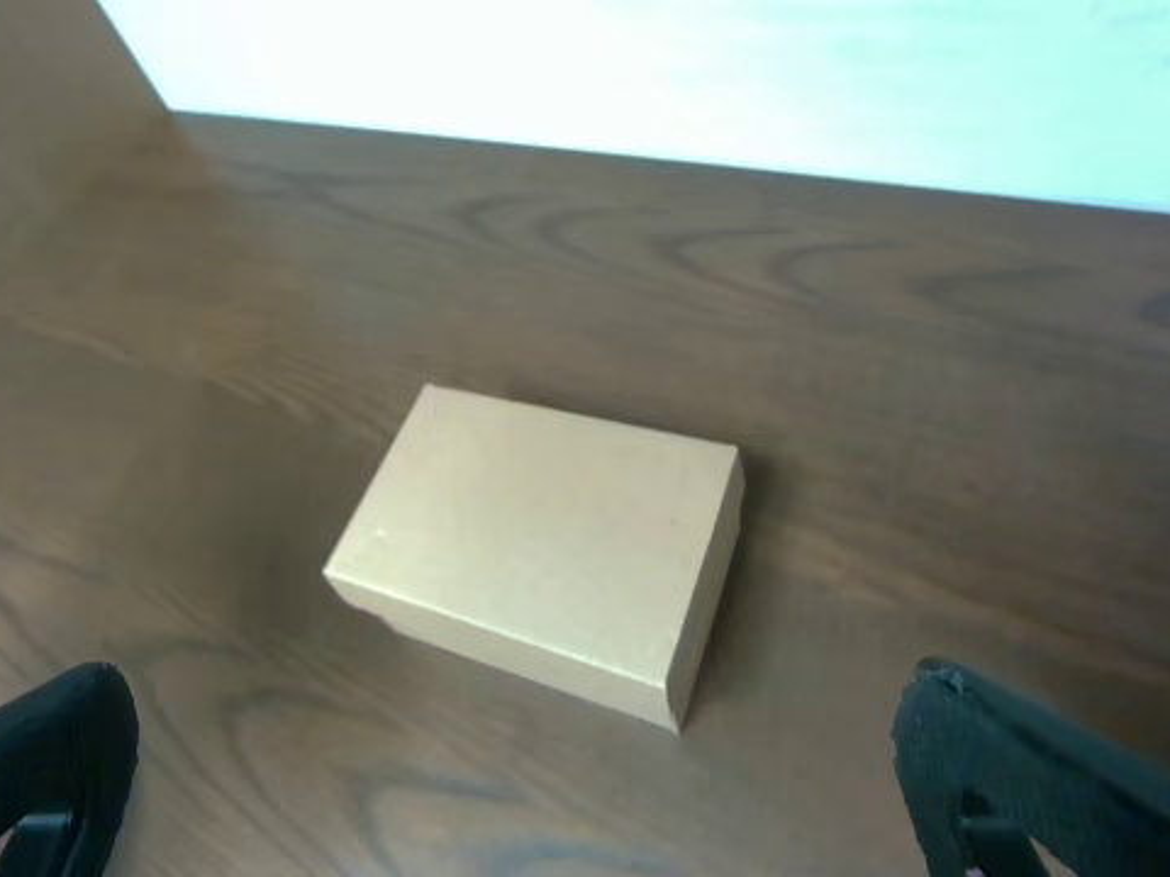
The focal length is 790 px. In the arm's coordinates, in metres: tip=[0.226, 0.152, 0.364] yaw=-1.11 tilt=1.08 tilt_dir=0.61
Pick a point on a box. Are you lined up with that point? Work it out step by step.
Box: pixel (539, 539)
Where the gripper would land, going straight down: below the image
Offset right in the image ~ -0.058 m
Offset up in the image ~ 0.174 m
Image right, in the arm's axes = (cos(yaw), sin(yaw)) = (cos(-1.11), sin(-1.11)) = (0.445, -0.896)
Image up, in the arm's axes = (-sin(yaw), cos(yaw)) = (0.896, 0.445)
Move = offset right * image right + offset up * image up = -0.058 * (0.445, -0.896) + 0.174 * (0.896, 0.445) = (0.130, 0.129) m
New position = tip + move = (0.226, 0.152) + (0.130, 0.129) = (0.356, 0.281) m
Distance to move = sqrt(0.130**2 + 0.129**2) = 0.183 m
Lined up (within 0.02 m)? 0.183 >= 0.02, so no
